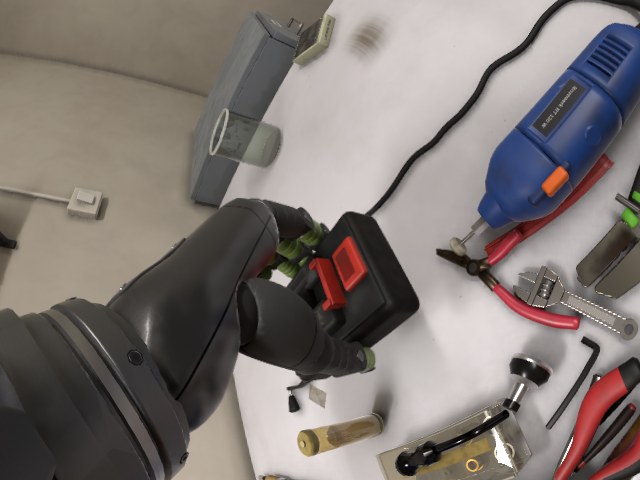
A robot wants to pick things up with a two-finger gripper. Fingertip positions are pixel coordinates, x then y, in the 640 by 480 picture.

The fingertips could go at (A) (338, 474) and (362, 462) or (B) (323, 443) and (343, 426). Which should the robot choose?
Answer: B

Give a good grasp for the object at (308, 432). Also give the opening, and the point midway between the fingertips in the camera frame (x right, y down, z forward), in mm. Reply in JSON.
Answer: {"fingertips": [[327, 412], [341, 460]], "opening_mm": 45, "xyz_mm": [12, 163, 219]}

